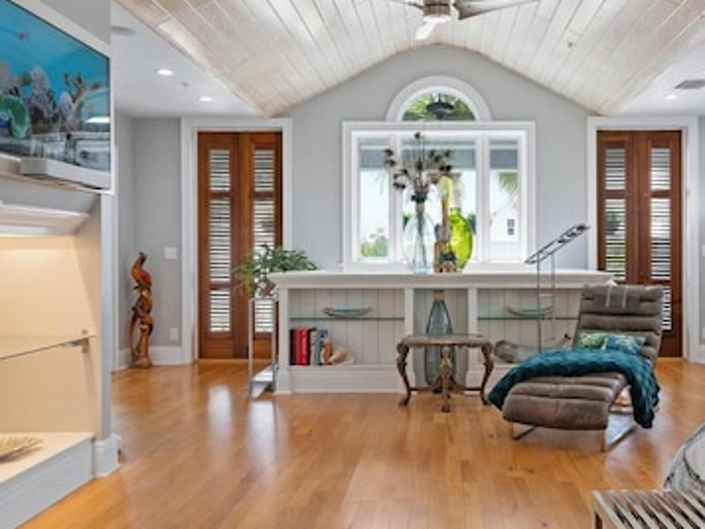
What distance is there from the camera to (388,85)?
751cm

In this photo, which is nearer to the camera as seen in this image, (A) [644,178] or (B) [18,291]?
(B) [18,291]

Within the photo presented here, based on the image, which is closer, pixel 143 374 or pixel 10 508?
pixel 10 508

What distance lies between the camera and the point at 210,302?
25.6ft

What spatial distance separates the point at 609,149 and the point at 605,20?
2.54 m

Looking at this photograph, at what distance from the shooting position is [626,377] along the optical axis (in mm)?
4074

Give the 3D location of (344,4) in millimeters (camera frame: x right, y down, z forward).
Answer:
(-50, -2024, 5557)

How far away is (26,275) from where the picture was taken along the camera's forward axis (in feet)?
13.0

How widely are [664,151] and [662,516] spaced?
20.2 feet

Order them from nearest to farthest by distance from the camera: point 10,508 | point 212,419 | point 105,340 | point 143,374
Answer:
point 10,508
point 105,340
point 212,419
point 143,374

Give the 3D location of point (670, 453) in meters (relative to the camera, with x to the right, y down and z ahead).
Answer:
(1.79, 1.07, 3.85)

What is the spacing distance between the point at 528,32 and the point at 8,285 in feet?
14.5

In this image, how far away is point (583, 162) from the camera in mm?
7248

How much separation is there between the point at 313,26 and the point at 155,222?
3065 millimetres

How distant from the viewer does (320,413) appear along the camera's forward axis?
5.13m

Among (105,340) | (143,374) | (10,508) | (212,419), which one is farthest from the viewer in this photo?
(143,374)

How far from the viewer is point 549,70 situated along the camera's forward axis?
6.65 m

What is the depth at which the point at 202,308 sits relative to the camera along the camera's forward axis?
25.6 ft

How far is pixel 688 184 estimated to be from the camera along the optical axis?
7.09 meters

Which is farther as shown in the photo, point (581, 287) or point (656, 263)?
point (656, 263)

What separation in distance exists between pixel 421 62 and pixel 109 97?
4.31 metres

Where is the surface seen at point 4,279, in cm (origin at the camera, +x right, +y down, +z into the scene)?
(-178, 7, 395)

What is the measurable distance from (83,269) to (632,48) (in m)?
4.09
